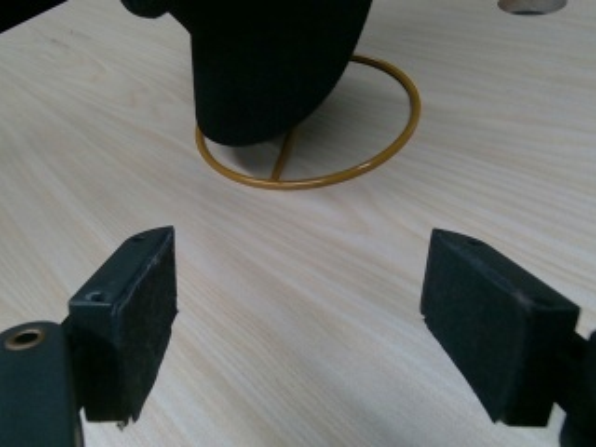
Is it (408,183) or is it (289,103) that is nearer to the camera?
(289,103)

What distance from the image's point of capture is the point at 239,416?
6.49 inches

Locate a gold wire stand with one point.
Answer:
[284,157]

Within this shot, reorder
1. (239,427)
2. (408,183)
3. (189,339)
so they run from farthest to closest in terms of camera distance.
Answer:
(408,183) → (189,339) → (239,427)

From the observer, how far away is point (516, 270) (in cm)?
8.3

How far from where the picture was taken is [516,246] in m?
0.20

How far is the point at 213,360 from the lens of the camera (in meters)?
0.18

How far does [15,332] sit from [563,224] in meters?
0.23

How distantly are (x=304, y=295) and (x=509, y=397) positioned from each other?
128 mm

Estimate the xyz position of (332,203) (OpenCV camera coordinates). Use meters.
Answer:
(0.019, -0.011, 0.236)

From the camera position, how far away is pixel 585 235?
0.20 meters

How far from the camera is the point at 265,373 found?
0.17 m

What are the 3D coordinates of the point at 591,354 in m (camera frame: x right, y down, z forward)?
(0.046, 0.021, 0.069)

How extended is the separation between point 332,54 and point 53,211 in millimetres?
210

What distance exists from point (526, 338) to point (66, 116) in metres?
0.38

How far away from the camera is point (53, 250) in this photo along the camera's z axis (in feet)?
0.78

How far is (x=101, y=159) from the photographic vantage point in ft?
0.96
